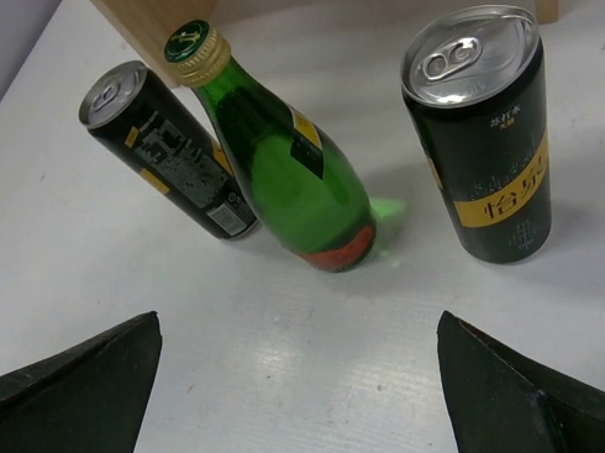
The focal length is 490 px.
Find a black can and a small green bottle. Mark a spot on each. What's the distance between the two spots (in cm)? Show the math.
Black can: pixel (168, 154), depth ≈ 32.0 cm
Small green bottle: pixel (298, 177), depth ≈ 26.6 cm
Gap in the image plane ≈ 9.1 cm
Depth gap = 32.0 - 26.6 = 5.4 cm
Distance = √(gap in the image plane² + depth gap²) = √(9.1² + 5.4²) = 10.6 cm
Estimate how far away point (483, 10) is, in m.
0.198
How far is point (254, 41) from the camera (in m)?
0.518
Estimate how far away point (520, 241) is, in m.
0.273
